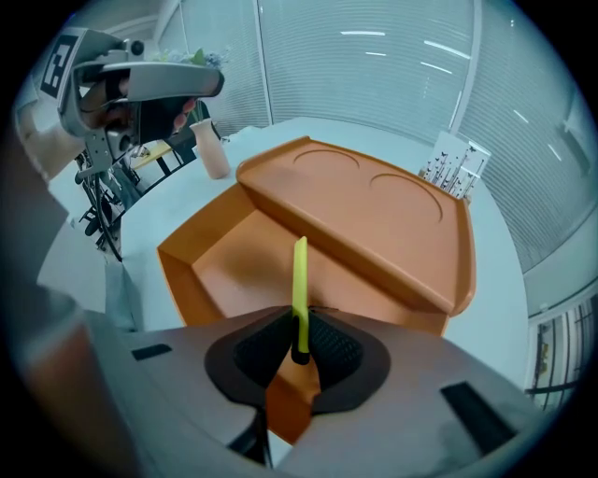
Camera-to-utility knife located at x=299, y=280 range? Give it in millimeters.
117
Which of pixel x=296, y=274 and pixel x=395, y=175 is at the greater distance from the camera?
pixel x=395, y=175
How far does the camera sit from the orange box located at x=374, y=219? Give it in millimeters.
109
